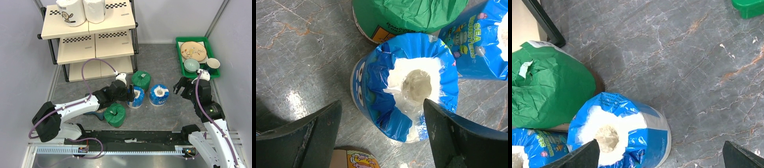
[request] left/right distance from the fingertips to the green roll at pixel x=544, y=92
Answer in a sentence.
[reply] The lateral move that lines the hand up with the green roll at pixel x=544, y=92 is 149 mm left.
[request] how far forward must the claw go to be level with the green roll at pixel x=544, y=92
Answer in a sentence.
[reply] The forward distance from the fingertips along the approach axis to the green roll at pixel x=544, y=92 is 126 mm.
